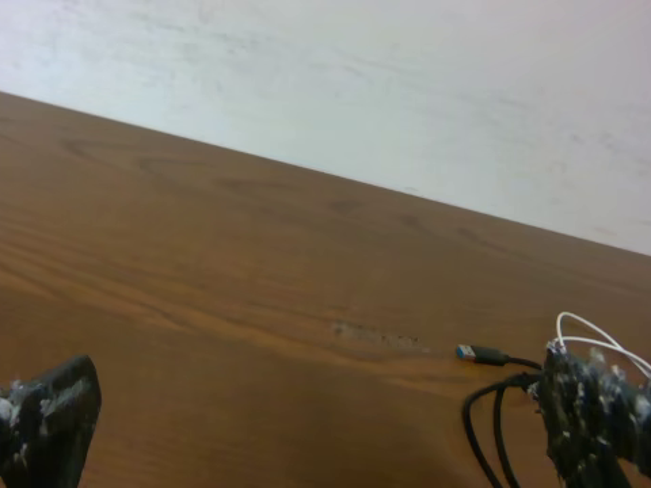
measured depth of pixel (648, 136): 55.5 cm
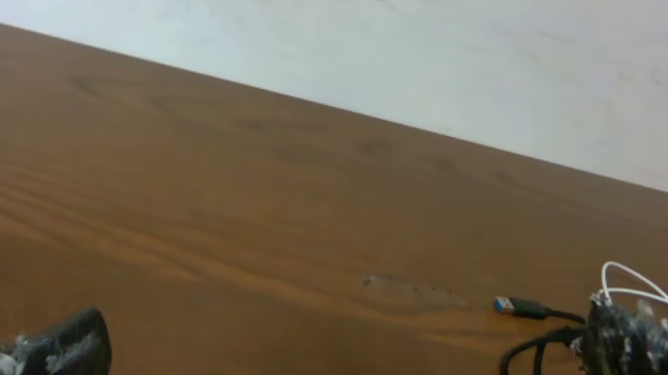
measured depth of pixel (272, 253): 36.3 cm
